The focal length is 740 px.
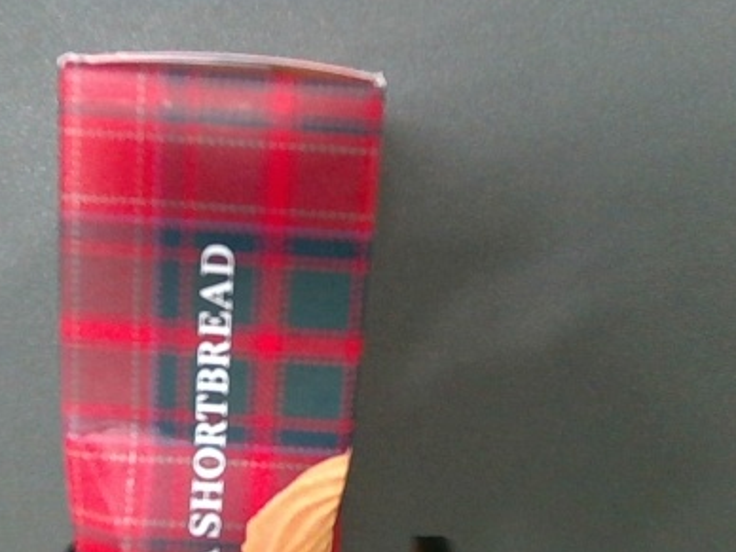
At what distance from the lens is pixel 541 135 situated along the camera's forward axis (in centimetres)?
19.3

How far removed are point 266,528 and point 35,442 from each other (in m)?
0.127

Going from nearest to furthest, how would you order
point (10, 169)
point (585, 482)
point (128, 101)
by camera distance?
point (128, 101)
point (10, 169)
point (585, 482)

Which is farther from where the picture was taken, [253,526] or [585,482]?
[585,482]

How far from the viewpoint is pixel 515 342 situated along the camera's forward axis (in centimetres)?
20.1

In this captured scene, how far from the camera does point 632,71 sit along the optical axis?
19.3 cm

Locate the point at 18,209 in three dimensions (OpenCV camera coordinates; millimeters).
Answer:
(-91, -17, 185)

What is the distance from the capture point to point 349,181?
0.092m

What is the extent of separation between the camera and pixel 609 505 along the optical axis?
0.689 feet

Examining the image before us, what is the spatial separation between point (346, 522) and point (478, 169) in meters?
0.103

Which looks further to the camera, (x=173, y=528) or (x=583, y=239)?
(x=583, y=239)

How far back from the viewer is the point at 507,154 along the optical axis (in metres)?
0.194

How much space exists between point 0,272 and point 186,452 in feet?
0.403

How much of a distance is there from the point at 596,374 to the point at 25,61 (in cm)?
17.0

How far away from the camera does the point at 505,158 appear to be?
19.4 cm

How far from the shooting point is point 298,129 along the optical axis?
89 mm

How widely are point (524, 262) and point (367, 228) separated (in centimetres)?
11.2

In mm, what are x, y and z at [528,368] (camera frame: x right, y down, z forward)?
(43, 25, 202)

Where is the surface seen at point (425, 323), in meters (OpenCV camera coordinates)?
(0.015, 0.013, 0.198)

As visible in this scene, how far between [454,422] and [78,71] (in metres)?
0.146

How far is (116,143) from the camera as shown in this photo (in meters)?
0.086

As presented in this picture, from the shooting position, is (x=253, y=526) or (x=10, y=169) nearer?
(x=253, y=526)

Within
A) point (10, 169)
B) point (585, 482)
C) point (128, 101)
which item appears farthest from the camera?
point (585, 482)
